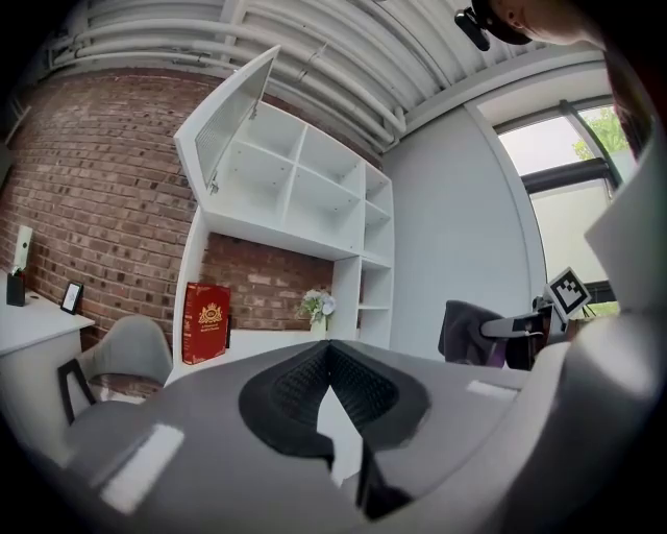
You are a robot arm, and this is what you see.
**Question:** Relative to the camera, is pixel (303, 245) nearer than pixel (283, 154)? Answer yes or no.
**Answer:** Yes.

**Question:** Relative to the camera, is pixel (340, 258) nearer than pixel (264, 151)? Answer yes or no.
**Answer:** No.

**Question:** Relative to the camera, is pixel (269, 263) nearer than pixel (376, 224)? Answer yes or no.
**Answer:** Yes.

